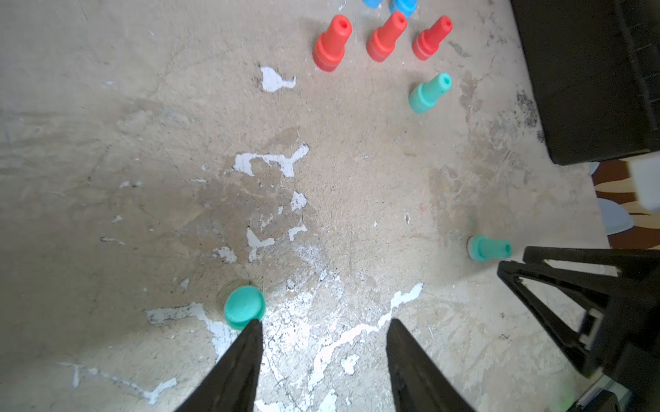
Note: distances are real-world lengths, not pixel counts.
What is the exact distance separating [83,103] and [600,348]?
0.35 meters

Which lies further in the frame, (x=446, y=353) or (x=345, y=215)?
(x=446, y=353)

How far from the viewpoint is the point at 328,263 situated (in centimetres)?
18.9

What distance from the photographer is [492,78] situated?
0.33m

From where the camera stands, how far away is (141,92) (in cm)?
15.5

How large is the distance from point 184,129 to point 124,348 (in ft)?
0.43

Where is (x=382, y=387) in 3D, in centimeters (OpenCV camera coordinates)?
(4.6, 14.4, 19.2)

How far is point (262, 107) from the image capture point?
0.19 metres

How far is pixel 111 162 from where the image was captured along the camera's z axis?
143 mm

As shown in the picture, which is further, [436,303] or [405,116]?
[405,116]

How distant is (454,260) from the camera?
0.24 m

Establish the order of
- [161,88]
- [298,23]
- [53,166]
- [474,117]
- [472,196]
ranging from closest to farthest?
1. [53,166]
2. [161,88]
3. [298,23]
4. [472,196]
5. [474,117]

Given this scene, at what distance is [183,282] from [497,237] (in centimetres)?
32.5

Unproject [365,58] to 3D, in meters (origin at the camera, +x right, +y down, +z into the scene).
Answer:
(0.040, -0.139, 0.239)

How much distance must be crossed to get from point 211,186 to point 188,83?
0.07 metres

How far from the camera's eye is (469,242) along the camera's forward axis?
0.25m

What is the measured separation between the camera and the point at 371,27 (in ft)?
0.82

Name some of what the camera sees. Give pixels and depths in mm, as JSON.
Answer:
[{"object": "loose teal cap", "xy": [245, 307], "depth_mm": 154}, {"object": "uncapped teal stamp", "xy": [487, 248], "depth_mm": 236}]
